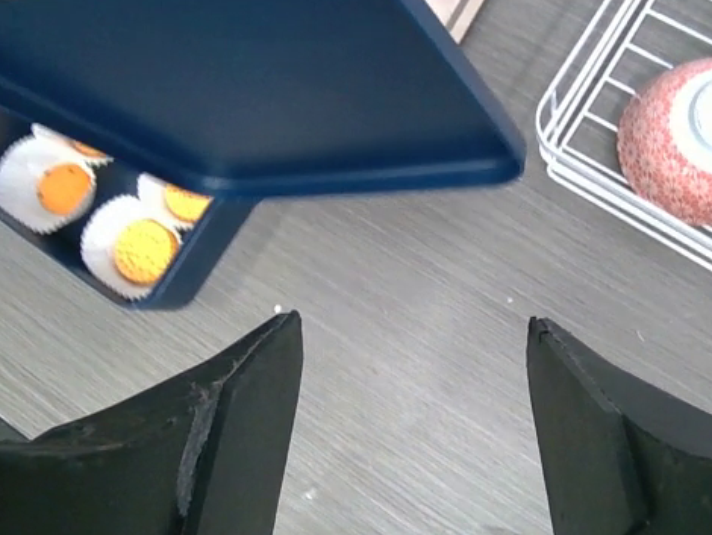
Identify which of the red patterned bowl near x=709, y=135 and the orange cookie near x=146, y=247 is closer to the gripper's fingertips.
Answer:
The red patterned bowl.
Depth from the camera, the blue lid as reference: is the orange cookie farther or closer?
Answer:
Farther.
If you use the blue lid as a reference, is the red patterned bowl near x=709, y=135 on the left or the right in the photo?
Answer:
Right.
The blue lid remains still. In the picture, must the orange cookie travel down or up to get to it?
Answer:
Up.
